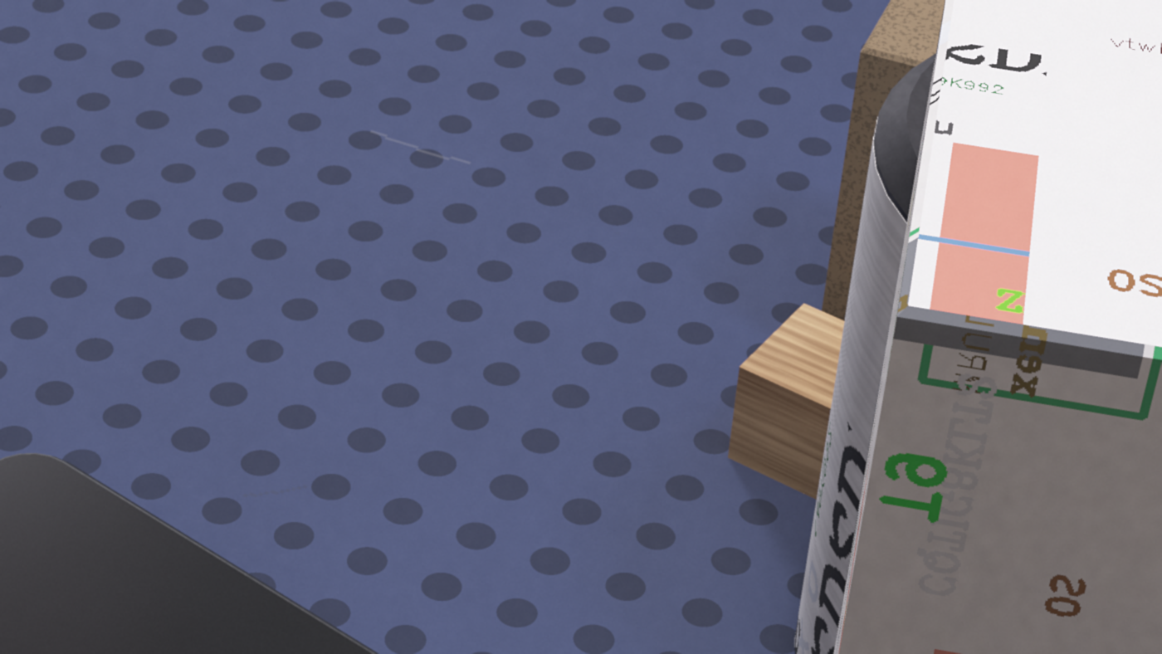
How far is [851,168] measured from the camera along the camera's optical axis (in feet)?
1.584

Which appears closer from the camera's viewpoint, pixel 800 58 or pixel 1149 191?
pixel 1149 191

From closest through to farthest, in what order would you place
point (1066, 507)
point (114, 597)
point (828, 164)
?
point (1066, 507)
point (114, 597)
point (828, 164)

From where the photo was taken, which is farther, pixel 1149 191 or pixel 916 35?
pixel 916 35

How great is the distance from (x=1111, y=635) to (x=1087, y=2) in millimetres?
67

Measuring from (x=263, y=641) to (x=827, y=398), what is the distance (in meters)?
0.107

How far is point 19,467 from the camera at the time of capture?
0.465 metres

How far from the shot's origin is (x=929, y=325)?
0.237 m

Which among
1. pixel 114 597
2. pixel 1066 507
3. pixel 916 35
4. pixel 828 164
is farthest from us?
pixel 828 164

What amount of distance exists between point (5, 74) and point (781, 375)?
0.635 feet

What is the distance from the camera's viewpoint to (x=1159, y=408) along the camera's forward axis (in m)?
0.238

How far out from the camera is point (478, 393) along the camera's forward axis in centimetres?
50.1

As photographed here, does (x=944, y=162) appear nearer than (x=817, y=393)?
Yes

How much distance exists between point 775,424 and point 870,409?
0.283 ft

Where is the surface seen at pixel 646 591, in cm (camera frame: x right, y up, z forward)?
(1.1, -4.5, 46.3)

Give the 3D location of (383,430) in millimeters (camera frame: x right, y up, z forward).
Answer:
(-36, -19, 491)

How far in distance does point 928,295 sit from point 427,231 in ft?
1.005

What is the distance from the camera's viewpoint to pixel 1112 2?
0.279 metres

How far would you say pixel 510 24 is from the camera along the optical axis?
1.967 ft

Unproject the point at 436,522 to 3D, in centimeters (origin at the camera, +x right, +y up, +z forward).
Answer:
(-2.5, -3.4, 47.3)

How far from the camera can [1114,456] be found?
242mm

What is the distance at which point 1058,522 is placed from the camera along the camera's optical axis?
0.248m

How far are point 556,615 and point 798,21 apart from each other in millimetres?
198
